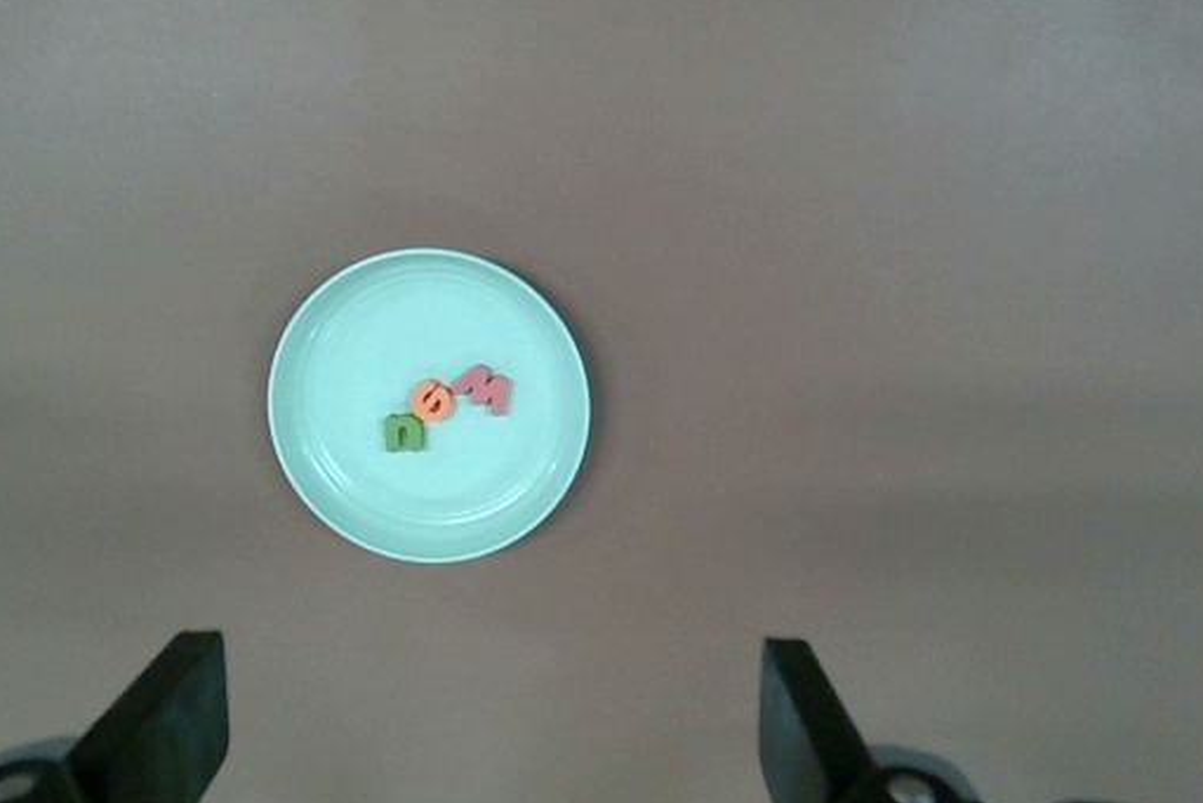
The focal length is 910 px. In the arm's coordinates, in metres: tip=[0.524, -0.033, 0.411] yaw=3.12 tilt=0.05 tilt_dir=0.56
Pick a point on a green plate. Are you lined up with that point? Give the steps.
Green plate: pixel (333, 488)
Where the gripper would land: (564, 331)
Gap right in the picture ≈ -0.151 m
Gap up in the picture ≈ -0.103 m
Picture right, in the arm's axes = (cos(yaw), sin(yaw)) = (cos(3.12), sin(3.12)) = (-1.000, 0.022)
Picture up, in the arm's axes = (-sin(yaw), cos(yaw)) = (-0.022, -1.000)
Move = gap right × picture right + gap up × picture up = -0.151 × (-1.000, 0.022) + (-0.103) × (-0.022, -1.000) = (0.153, 0.100) m
New position = tip + move = (0.524, -0.033) + (0.153, 0.100) = (0.677, 0.067) m
Distance to move = √(0.153² + 0.100²) = 0.183 m
Lined up (within 0.02 m)? 0.183 ≥ 0.02, so no
